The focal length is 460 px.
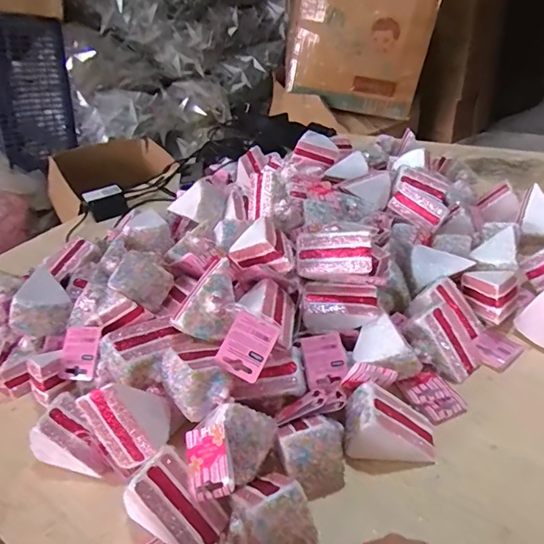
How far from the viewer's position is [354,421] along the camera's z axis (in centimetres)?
43.5

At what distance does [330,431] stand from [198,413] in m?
0.122

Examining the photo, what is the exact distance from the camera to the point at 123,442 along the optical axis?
0.417 m

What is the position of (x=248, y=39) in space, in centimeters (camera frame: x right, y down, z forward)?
(-13.4, -134.2, 263.4)

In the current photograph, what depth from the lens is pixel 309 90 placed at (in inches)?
80.10

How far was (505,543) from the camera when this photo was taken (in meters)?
0.378

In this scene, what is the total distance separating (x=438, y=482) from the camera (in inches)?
16.87

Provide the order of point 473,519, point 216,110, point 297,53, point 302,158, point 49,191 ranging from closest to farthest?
1. point 473,519
2. point 302,158
3. point 49,191
4. point 297,53
5. point 216,110

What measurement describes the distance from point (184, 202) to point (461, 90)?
2.285 metres

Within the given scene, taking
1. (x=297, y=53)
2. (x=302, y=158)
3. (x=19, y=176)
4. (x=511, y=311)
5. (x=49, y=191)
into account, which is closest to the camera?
(x=511, y=311)

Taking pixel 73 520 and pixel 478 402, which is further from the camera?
pixel 478 402

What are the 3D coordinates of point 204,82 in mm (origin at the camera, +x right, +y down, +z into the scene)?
(-340, -954, 2298)

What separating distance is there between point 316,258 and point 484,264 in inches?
10.17

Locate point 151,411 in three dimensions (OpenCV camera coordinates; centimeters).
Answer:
(-11.5, 13.3, 43.6)

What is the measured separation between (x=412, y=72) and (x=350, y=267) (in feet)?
6.058

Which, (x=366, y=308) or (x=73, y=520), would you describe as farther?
(x=366, y=308)

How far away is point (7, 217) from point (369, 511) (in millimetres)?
1295

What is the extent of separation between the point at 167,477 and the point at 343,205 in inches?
17.97

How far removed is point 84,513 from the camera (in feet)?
1.404

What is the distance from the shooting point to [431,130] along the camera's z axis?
2.587 m

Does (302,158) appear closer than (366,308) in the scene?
No

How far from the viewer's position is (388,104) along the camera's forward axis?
2.061 meters

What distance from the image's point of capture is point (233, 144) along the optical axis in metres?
1.073
